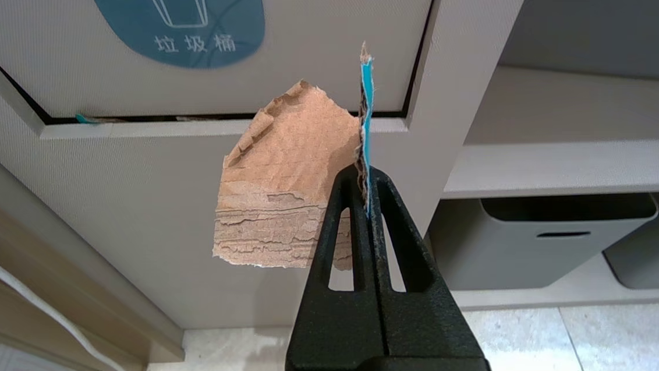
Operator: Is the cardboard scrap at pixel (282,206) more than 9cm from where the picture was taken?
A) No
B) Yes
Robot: B
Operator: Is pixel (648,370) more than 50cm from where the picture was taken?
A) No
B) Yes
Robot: B
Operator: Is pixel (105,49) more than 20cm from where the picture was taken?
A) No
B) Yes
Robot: B
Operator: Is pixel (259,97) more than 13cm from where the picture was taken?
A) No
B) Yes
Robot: B
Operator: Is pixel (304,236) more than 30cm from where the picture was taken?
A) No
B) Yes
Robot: A
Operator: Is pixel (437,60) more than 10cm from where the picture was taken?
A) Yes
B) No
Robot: A
